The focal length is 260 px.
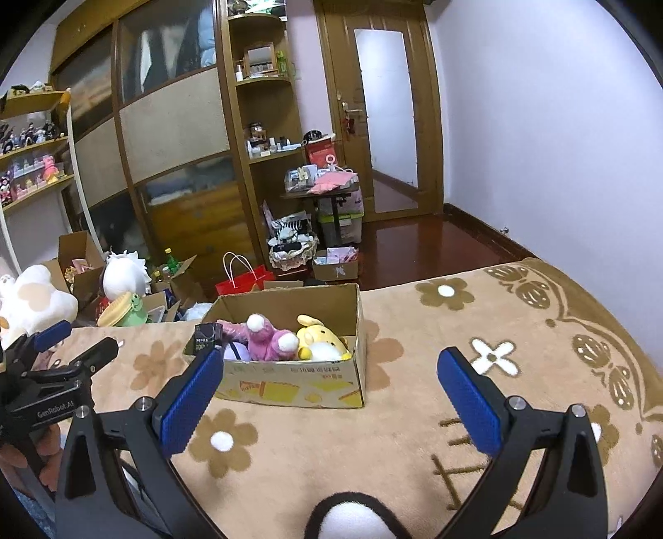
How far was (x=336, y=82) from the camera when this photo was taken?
1.460 m

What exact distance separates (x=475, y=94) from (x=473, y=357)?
71.19 inches

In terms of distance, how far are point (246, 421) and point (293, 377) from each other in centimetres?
12.8

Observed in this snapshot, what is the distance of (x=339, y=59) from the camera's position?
136.6 centimetres

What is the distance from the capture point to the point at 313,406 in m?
0.322

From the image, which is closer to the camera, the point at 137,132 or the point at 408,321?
the point at 408,321

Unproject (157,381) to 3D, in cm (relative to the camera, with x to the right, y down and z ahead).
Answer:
(-33.4, 20.4, 37.8)

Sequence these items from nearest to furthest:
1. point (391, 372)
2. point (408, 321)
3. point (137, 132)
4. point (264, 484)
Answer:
point (264, 484) < point (391, 372) < point (408, 321) < point (137, 132)

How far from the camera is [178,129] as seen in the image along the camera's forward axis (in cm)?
98.5

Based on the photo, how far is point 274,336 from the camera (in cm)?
27.2

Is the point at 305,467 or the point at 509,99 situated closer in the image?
the point at 305,467

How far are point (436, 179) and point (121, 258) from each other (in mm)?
2234

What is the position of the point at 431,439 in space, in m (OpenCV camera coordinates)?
(0.124, 0.201, 0.249)

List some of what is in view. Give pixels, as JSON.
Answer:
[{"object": "yellow plush", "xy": [321, 338]}]

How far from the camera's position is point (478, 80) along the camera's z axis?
1.126m

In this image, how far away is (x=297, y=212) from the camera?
1572 mm

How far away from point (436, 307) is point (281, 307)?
280 mm

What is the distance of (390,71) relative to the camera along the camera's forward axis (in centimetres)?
146.6
